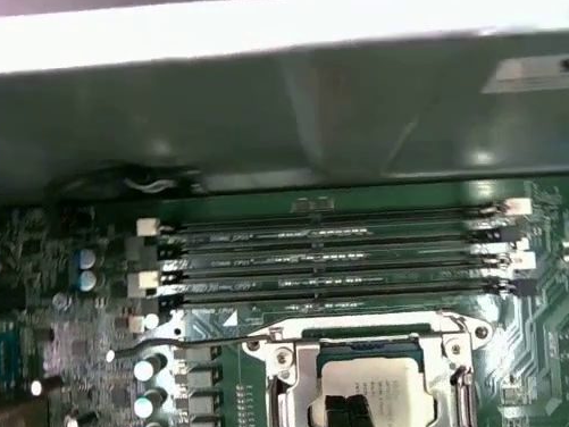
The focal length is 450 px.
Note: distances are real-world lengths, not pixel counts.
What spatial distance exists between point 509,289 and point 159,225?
0.457 ft

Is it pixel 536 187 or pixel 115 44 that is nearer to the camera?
pixel 115 44

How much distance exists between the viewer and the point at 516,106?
0.097 meters

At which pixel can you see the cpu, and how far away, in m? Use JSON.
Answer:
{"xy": [374, 388], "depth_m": 0.171}

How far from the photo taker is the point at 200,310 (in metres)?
0.189

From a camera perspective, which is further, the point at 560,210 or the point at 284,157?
the point at 560,210

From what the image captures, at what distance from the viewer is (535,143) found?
0.133m

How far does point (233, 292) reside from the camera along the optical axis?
0.188 meters

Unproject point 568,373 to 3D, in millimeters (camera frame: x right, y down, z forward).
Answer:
(116, 65, 172)

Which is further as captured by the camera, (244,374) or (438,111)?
(244,374)

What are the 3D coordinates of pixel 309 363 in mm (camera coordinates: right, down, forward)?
(10, 59, 174)

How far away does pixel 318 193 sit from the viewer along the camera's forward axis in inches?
7.42

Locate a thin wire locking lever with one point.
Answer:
(195,344)

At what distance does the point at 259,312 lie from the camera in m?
0.187

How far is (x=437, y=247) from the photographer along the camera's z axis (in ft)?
0.591

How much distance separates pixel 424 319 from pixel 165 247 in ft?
0.363

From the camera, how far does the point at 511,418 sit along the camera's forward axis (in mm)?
172

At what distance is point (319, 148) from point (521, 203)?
86 millimetres

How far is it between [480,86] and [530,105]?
0.020m
